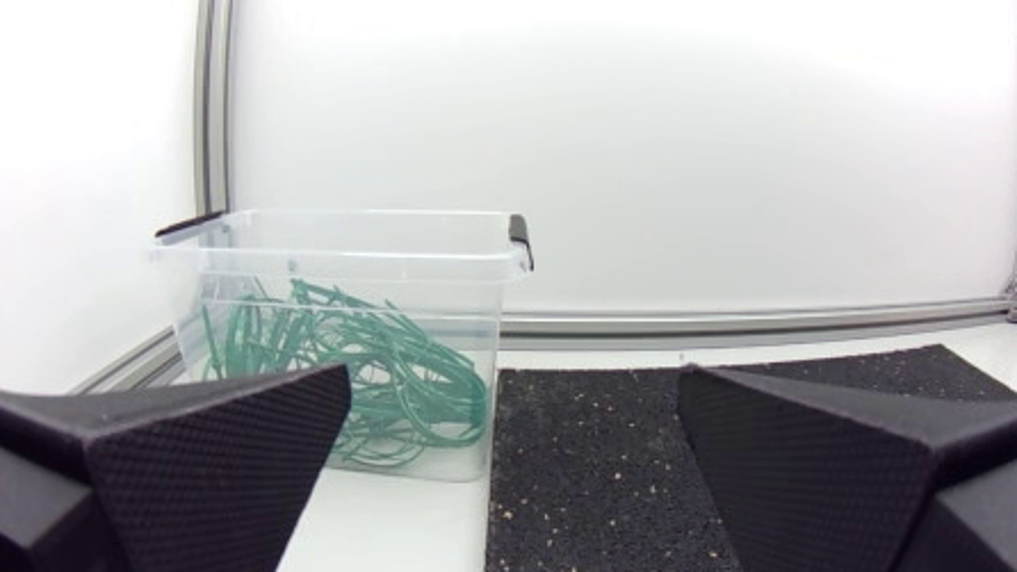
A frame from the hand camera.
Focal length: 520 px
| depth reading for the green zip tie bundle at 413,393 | 12.9 inches. |
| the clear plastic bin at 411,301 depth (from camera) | 12.1 inches. |
